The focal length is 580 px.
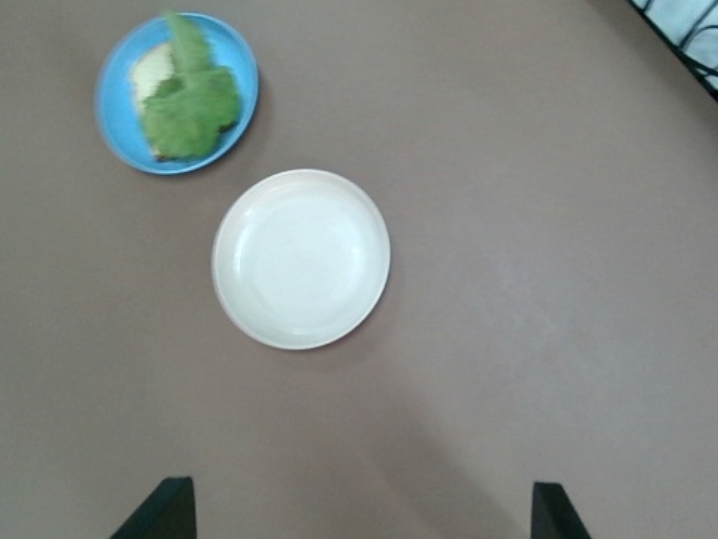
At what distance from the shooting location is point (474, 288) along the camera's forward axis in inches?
24.03

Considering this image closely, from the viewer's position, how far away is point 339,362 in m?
0.630

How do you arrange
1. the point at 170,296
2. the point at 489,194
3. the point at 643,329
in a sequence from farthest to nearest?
the point at 170,296
the point at 489,194
the point at 643,329

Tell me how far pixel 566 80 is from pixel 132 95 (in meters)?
0.516

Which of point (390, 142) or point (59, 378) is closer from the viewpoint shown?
point (390, 142)

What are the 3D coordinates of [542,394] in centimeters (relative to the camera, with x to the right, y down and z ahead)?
(19.1, 13.0, 57.8)

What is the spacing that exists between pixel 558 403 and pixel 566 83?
349 millimetres

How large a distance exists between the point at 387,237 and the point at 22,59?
54.7cm

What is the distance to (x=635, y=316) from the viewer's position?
56.9cm

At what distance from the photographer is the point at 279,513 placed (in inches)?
24.39

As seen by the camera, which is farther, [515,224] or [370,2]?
[370,2]

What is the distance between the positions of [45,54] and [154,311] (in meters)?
0.377

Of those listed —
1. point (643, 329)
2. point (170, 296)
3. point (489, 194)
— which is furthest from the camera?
point (170, 296)

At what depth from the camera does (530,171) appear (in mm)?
616

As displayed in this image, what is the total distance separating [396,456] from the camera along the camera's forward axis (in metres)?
0.601

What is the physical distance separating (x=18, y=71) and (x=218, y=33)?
283 millimetres

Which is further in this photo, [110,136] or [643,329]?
[110,136]

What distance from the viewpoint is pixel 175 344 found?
2.218ft

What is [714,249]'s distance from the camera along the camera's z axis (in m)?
0.562

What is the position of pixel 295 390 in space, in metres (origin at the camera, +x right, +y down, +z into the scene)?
(-0.069, 0.133, 0.636)

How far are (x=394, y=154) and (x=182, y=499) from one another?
0.548 metres

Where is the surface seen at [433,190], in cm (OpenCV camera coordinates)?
(8.3, -8.8, 63.7)

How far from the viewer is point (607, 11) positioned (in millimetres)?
625
